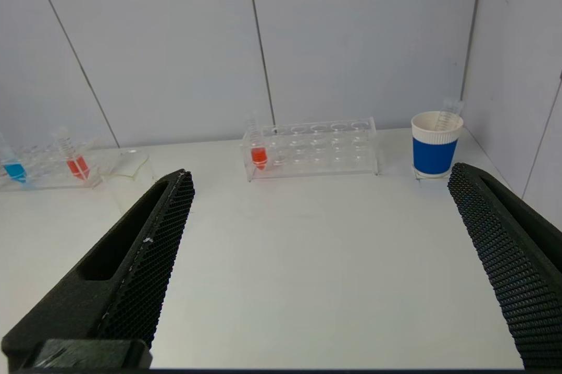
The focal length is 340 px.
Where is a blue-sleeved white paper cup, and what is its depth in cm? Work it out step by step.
Pixel: (435, 143)
Opposite edges: (437, 111), (437, 177)
Size in pixels = 177 - 111 = 66 px
True size: about 10.9 cm
Distance from the camera = focal length * true size / size in pixels = 340 * 10.9 / 66 = 56.2 cm
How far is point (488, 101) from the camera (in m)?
0.58
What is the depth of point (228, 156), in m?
0.71
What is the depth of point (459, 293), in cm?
38.2
